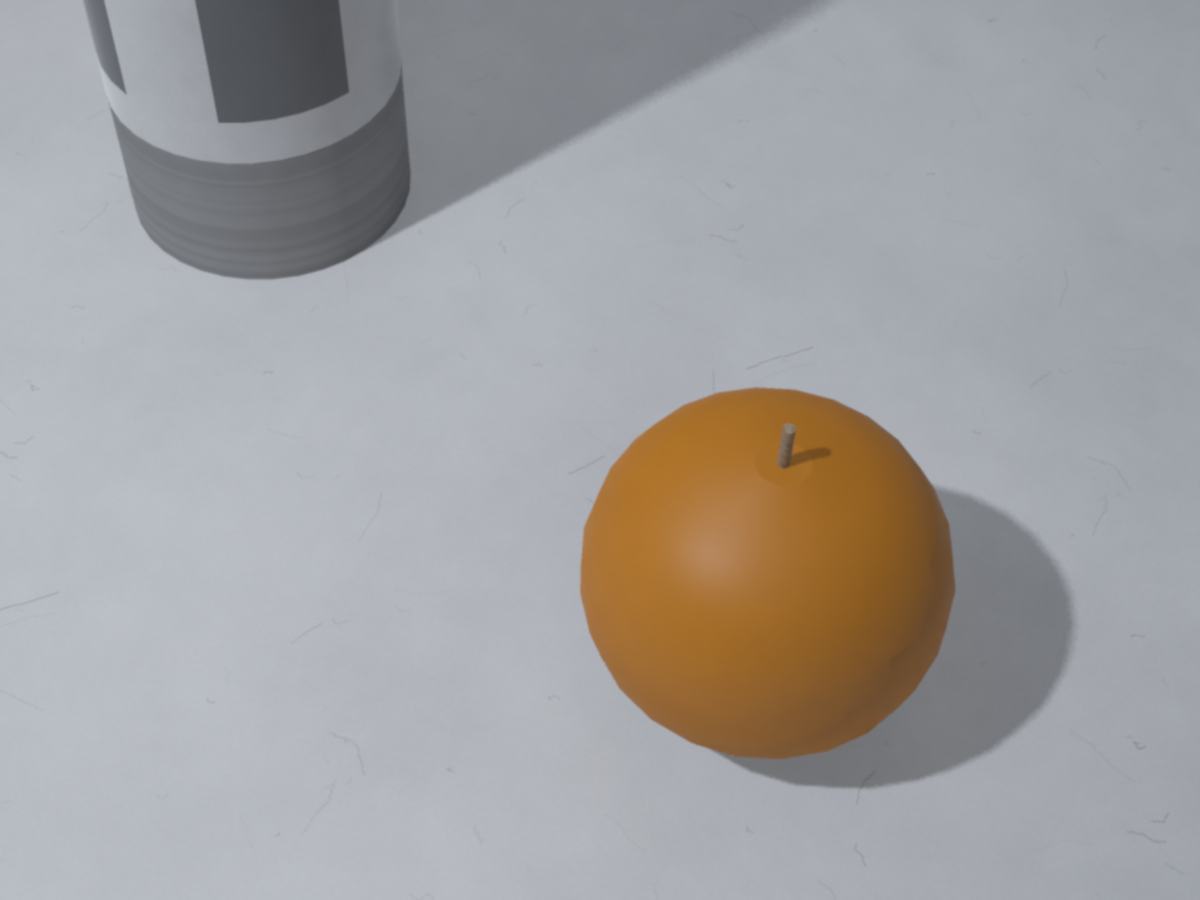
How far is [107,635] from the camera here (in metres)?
0.378

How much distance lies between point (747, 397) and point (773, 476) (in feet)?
0.083

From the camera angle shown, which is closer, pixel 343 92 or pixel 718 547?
pixel 718 547

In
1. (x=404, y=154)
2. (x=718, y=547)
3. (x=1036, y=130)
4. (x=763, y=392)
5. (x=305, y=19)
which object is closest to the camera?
(x=718, y=547)

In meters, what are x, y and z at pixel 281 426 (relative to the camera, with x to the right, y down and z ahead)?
(-0.078, -0.006, 0.418)

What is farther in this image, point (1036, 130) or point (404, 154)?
point (1036, 130)

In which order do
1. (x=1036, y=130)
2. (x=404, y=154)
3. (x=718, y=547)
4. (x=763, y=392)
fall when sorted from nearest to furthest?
(x=718, y=547) → (x=763, y=392) → (x=404, y=154) → (x=1036, y=130)

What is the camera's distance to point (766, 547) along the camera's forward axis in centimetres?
31.5

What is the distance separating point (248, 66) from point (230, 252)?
0.061 m

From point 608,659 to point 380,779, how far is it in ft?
0.190

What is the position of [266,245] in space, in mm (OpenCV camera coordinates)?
(-86, -53, 441)

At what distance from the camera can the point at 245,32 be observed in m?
0.390

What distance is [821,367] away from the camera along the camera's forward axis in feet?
1.426

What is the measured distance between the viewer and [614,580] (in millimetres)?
329

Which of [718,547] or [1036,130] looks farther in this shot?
[1036,130]

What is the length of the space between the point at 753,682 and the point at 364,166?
190mm

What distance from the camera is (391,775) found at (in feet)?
1.174

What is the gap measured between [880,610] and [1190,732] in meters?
0.096

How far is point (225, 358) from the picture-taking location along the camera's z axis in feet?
1.418

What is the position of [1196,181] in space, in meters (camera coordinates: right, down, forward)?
(0.169, -0.076, 0.484)

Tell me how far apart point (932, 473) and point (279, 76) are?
18.2 centimetres

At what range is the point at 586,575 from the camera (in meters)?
0.341

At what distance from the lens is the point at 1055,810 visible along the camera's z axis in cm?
35.6
